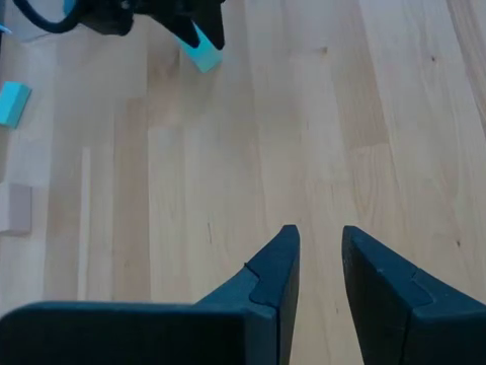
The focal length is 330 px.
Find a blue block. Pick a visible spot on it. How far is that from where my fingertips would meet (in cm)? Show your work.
Where the fingertips would meet: pixel (320, 243), depth ≈ 11.0 cm
Blue block: pixel (14, 95), depth ≈ 44.0 cm
Forward = object depth − fingertip depth = 44.0 − 11.0 = 33.0 cm
Right of the fingertips ≈ -38.4 cm
Down from the fingertips ≈ -14.1 cm
Total distance = √(forward² + right² + down²) = √(33.0² + (-38.4)² + (-14.1)²) = 52.6 cm
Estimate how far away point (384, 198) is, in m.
0.335
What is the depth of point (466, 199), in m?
0.320
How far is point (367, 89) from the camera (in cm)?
36.5
